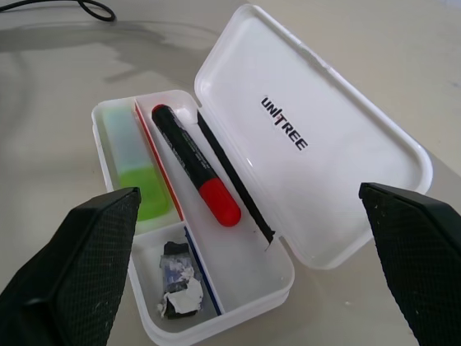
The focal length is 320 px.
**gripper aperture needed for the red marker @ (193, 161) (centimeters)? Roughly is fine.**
It measures about 2cm.

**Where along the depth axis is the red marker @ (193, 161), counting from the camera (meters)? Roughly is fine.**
Maybe 0.24m.

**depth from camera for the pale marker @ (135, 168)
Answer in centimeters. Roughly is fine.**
It's 24cm away.

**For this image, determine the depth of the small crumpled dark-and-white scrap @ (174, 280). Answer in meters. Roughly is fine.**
The small crumpled dark-and-white scrap @ (174, 280) sits about 0.18m away.

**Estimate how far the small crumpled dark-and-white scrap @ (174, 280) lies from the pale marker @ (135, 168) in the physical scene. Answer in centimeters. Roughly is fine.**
It comes to 10cm.

